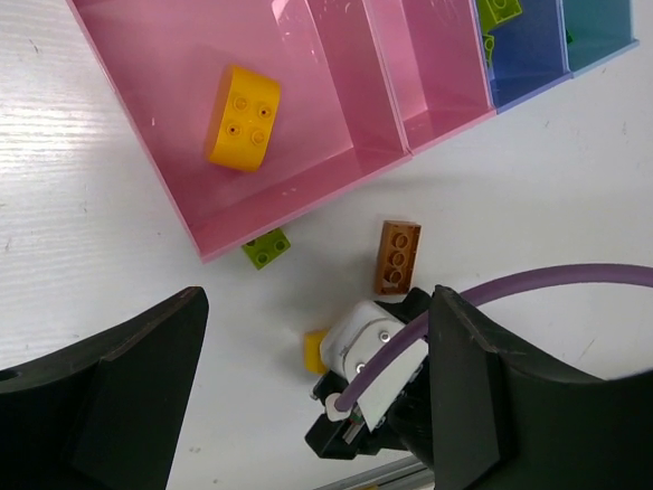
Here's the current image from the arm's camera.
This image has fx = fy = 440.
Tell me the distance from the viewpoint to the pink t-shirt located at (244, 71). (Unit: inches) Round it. Not in this picture
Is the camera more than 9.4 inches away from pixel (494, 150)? Yes
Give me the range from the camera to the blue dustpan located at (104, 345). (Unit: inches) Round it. No blue dustpan visible
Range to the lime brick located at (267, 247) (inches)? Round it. Approximately 13 inches
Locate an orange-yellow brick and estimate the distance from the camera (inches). (245, 116), 11 inches
